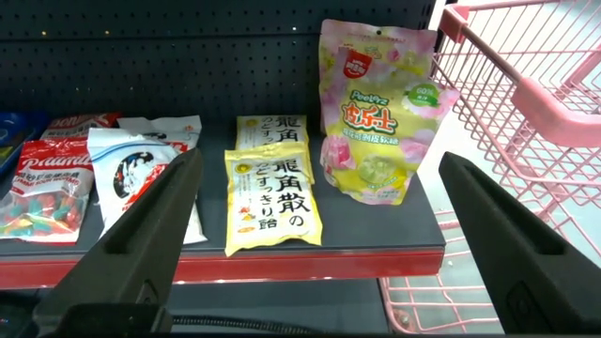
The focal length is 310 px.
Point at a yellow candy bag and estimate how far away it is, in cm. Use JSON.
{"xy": [270, 203], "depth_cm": 41.6}
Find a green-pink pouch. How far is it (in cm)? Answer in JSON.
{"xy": [377, 112], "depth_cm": 37.3}
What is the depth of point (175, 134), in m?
0.52
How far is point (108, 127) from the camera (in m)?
0.53
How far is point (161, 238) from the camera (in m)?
0.09
